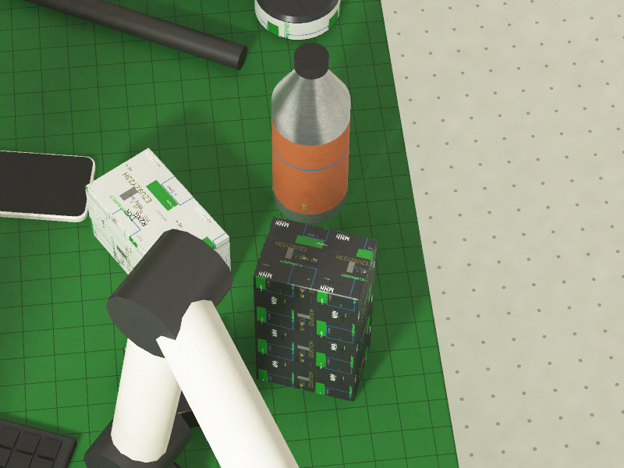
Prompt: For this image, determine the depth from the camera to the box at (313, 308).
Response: 167 centimetres.

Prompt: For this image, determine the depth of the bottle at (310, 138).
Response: 178 centimetres.

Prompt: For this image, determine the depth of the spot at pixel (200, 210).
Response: 180 centimetres.

